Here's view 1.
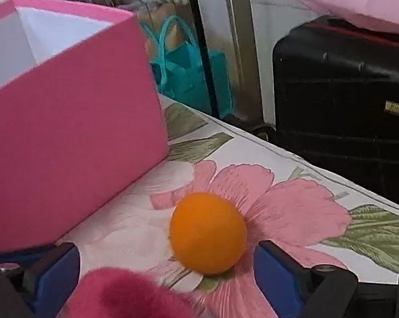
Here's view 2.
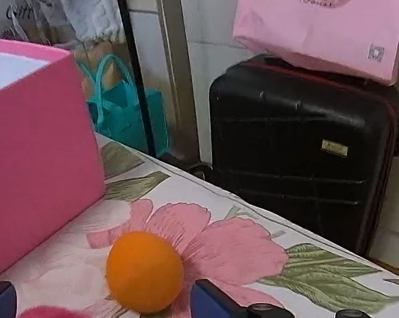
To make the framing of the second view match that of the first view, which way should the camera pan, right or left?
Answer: left
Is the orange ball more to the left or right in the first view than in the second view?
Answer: right
